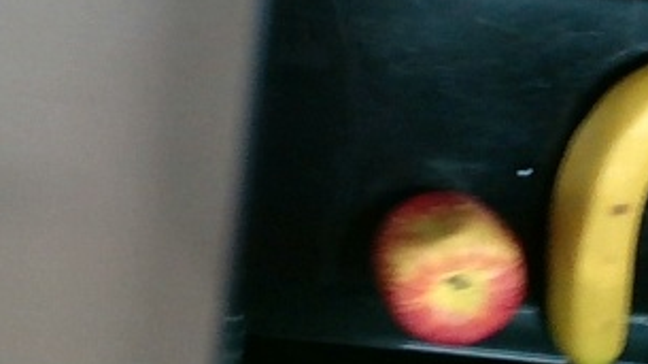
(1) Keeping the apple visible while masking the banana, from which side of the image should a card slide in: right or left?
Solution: right
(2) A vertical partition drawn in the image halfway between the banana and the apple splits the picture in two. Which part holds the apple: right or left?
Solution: left
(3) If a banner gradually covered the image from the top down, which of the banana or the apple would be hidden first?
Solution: the banana
